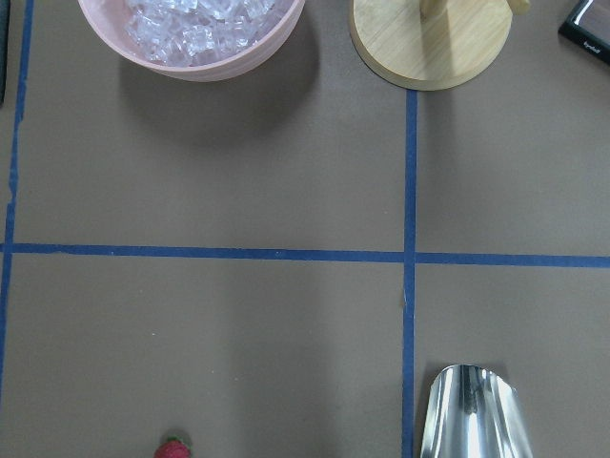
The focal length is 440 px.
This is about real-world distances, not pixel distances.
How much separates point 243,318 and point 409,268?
161 mm

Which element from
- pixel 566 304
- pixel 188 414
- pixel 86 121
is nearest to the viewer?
pixel 566 304

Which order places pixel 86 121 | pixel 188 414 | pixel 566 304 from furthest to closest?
pixel 86 121 > pixel 188 414 > pixel 566 304

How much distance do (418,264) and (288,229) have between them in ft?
0.41

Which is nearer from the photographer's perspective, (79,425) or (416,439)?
(416,439)

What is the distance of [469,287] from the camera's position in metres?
0.40

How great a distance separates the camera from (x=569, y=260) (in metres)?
0.39

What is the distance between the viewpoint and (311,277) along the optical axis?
0.41m

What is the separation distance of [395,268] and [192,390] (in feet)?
0.73

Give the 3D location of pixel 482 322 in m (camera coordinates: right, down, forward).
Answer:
(0.158, 0.084, 0.394)

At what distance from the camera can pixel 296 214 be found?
418mm

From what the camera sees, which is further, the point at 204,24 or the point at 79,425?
the point at 79,425

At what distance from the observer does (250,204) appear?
0.42 metres

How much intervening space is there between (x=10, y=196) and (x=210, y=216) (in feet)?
0.70

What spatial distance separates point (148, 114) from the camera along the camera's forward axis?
44.1 cm

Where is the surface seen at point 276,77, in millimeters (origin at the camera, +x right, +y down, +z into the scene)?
(-29, -146, 430)

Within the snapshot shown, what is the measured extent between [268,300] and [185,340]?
3.50 inches

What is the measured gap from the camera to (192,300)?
1.387 ft

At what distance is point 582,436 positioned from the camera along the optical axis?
1.240ft

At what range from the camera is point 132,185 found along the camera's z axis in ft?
1.44

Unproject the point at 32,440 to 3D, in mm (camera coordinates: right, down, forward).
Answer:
(-267, 208, 429)

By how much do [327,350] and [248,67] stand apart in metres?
0.26

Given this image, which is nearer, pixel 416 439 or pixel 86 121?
pixel 416 439
